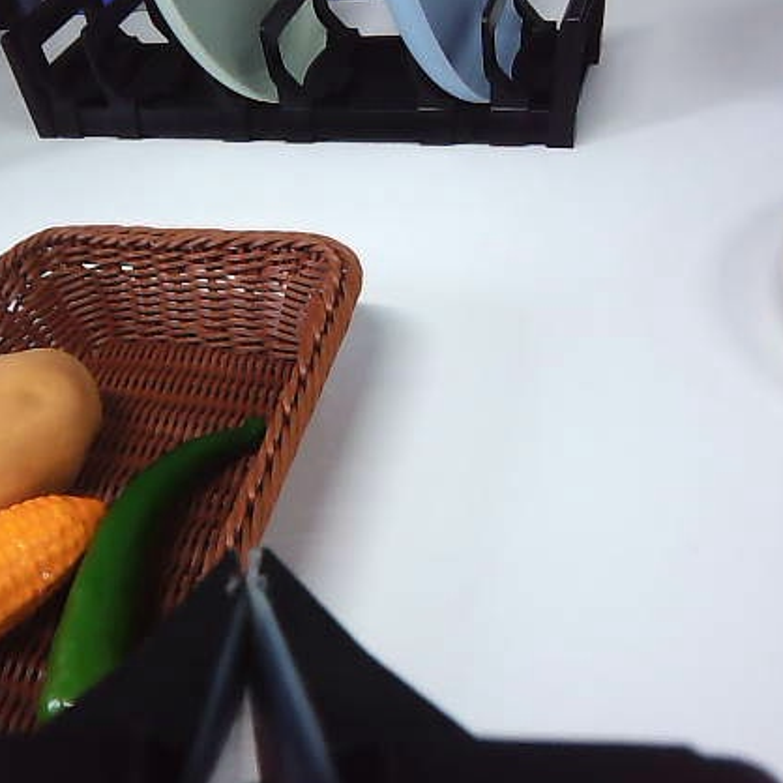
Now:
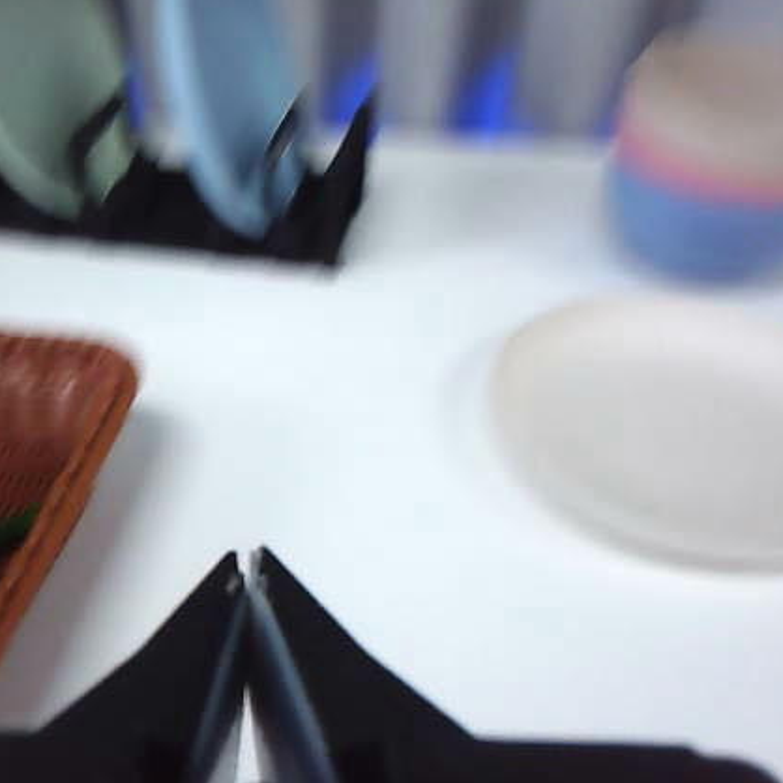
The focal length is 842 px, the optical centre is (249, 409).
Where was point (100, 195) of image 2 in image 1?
[297, 75]
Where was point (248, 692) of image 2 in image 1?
on the gripper
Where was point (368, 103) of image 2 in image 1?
out of view
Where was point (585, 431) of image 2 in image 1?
out of view
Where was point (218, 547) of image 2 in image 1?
[458, 453]
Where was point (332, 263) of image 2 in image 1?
[569, 129]
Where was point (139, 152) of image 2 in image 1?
[338, 20]
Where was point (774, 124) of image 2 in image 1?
out of view
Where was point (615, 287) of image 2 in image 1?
out of view
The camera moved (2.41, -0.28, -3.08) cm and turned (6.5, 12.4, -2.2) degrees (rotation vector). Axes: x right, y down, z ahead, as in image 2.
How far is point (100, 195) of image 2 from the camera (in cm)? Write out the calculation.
In image 1: (297, 75)
Lens distortion: small
Corrected for the turn = (297, 75) rotated by (-6.5, -12.4, 2.2) degrees = (126, 177)
Disparity in x = 126 - 100 = 26 px
Pixels from centre = 126 - 249 = -123 px
Depth = (focal length × move right - pixels from centre × move ahead) / disparity = (842 × 2.41 - (-123) × (-3.08)) / 26 = (2029.22 - 378.84) / 26 = 1650.38 / 26 = 63.5 cm
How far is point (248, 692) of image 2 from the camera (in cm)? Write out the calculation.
In image 1: it moves with the camera, so can't triangulate
Depth ≈ 12.2 cm
